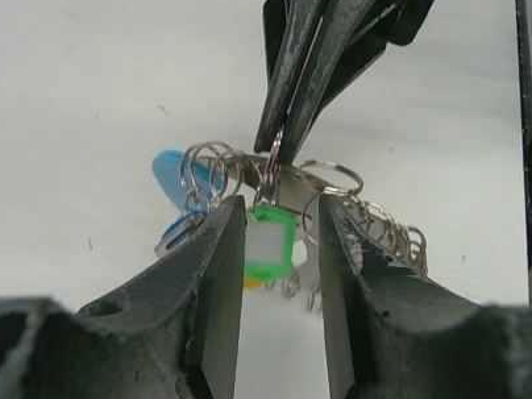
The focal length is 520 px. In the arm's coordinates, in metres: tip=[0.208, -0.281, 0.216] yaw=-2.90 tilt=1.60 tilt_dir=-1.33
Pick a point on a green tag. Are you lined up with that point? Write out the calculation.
Green tag: at (270, 245)
Where the gripper would land if lowered vertically: (285, 258)
Offset right in the image ≈ -0.005 m
Offset up in the image ≈ 0.003 m
Image right, in the arm's axes = (cos(yaw), sin(yaw)) = (cos(-2.90), sin(-2.90)) = (-0.971, -0.239)
Image up, in the arm's axes = (-sin(yaw), cos(yaw)) = (0.239, -0.971)
Move = offset right × image right + offset up × image up = -0.005 × (-0.971, -0.239) + 0.003 × (0.239, -0.971) = (0.006, -0.002) m
Goal = tip + move = (0.208, -0.281) + (0.006, -0.002) = (0.214, -0.283) m
Distance to move = √(0.006² + (-0.002)²) = 0.006 m
Lined up (within 0.02 m)? 0.006 < 0.02, so yes
